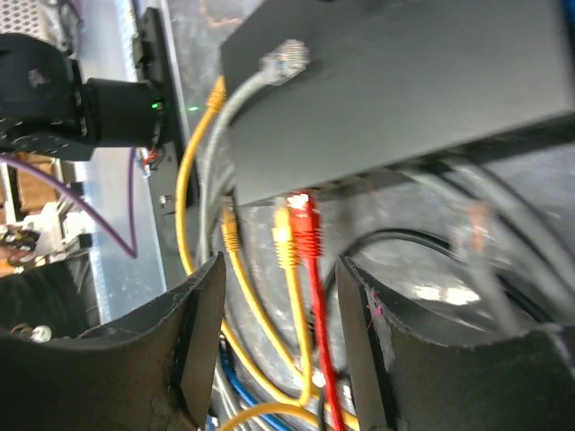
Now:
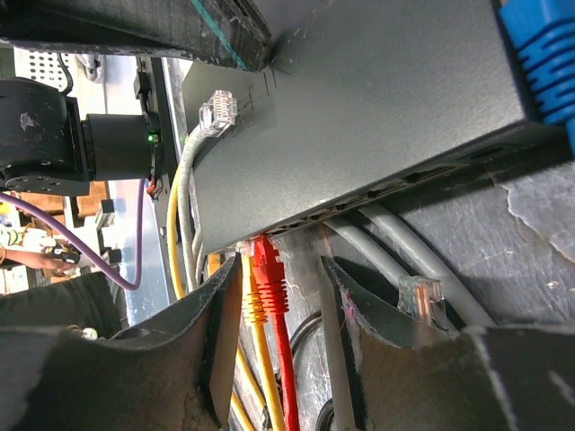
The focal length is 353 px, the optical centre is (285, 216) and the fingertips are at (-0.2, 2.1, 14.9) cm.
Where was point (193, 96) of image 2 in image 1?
[241, 52]
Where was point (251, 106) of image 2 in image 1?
[317, 56]
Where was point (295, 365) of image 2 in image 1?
[328, 300]
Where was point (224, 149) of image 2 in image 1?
[276, 100]
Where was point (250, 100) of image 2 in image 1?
[316, 50]
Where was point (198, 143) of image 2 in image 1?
[251, 92]
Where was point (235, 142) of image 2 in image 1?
[293, 93]
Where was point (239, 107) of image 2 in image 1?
[310, 56]
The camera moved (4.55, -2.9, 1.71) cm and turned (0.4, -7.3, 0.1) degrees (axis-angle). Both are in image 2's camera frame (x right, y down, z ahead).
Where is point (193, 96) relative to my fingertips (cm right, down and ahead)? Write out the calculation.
Same point in image 1: (241, 52)
Lens distortion: small
Corrected for the turn = (241, 52) rotated by (-0.4, 7.3, -0.1) degrees = (286, 56)
Disparity in x = 286 - 193 = 93 px
Pixels from centre = 286 - 285 = 1 px
Depth = (focal length × move right - pixels from centre × move ahead) / disparity = (353 × 4.55 - 1 × 1.71) / 93 = (1606.15 - 1.71) / 93 = 1604.44 / 93 = 17.3 cm
Right of the camera = (x - centre x) × depth / focal length = (193 - 285) × 17.3 / 353 = -4.5 cm
Down from the camera = (y - centre y) × depth / focal length = (96 - 216) × 17.3 / 353 = -5.9 cm
Offset = (right, down, depth) - fingertips = (-4.5, -5.9, 17.3) - (-0.2, 2.1, 14.9) = (-4.3, -8.0, 2.4) cm
Would the fingertips close on that exact spot? no
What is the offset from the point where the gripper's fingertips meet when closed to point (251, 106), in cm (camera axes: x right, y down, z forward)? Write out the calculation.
Same point in image 1: (317, 56)
Lens distortion: small
Corrected for the turn = (317, 56) rotated by (-0.4, 7.3, -0.1) degrees = (363, 56)
Disparity in x = 363 - 251 = 112 px
Pixels from centre = 363 - 285 = 78 px
Depth = (focal length × move right - pixels from centre × move ahead) / disparity = (353 × 4.55 - 78 × 1.71) / 112 = (1606.15 - 133.38) / 112 = 1472.77 / 112 = 13.1 cm
Right of the camera = (x - centre x) × depth / focal length = (251 - 285) × 13.1 / 353 = -1.3 cm
Down from the camera = (y - centre y) × depth / focal length = (106 - 216) × 13.1 / 353 = -4.1 cm
Offset = (right, down, depth) - fingertips = (-1.3, -4.1, 13.1) - (-0.2, 2.1, 14.9) = (-1.1, -6.2, -1.8) cm
Would the fingertips close on that exact spot? no
